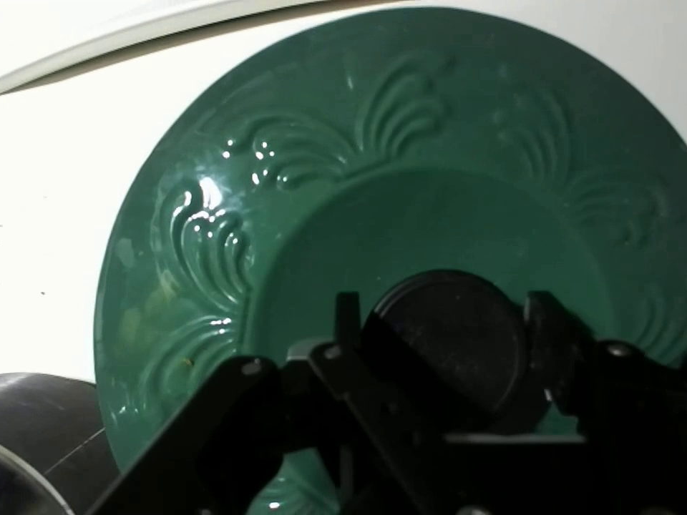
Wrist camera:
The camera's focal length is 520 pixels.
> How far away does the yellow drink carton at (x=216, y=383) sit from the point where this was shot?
I can't answer that: there isn't a yellow drink carton in the photo.
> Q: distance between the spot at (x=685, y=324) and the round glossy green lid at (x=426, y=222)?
About 9.8cm
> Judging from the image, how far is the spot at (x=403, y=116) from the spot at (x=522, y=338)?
About 8.1cm
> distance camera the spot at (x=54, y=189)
About 34.1cm
